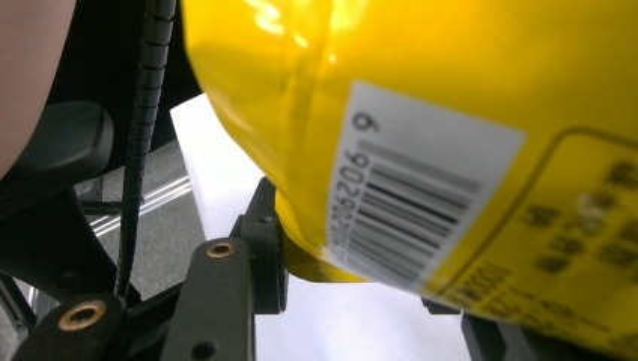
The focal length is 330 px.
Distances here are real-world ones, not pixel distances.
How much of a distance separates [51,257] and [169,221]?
964 mm

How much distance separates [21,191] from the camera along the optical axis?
19.6cm

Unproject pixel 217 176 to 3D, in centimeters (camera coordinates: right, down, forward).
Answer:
(-8.8, -0.3, 28.6)

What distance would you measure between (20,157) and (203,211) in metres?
0.12

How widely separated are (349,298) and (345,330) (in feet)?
0.06

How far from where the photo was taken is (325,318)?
195mm

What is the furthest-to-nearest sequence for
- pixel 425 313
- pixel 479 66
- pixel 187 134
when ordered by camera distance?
1. pixel 187 134
2. pixel 425 313
3. pixel 479 66

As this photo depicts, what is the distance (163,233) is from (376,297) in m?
1.09

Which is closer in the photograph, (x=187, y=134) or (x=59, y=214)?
(x=59, y=214)

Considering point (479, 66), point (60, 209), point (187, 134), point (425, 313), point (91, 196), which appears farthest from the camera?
point (91, 196)

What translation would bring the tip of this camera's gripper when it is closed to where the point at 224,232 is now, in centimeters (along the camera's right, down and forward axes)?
(-8.0, 3.3, 13.7)

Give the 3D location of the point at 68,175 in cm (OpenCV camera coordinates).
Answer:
(-15.4, -0.3, 20.0)

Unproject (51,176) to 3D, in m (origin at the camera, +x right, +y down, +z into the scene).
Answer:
(-0.162, -0.002, 0.197)

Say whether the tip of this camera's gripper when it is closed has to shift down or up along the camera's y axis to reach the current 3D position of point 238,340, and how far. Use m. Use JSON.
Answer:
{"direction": "down", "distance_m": 0.020}

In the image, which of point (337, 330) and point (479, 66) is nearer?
point (479, 66)

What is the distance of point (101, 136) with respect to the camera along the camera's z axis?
218mm

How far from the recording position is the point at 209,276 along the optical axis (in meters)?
0.07

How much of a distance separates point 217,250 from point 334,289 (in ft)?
0.47

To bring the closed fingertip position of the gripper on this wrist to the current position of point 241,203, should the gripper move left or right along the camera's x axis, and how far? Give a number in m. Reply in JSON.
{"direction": "left", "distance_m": 0.070}

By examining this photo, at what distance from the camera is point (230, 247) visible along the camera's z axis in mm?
77

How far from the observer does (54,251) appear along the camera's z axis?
0.796 feet

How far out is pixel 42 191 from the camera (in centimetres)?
20.0

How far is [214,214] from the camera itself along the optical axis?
0.861ft

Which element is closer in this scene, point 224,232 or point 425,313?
point 425,313

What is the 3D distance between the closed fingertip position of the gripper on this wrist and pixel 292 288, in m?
0.12

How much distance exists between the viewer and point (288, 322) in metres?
0.20

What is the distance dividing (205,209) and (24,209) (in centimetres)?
11.5
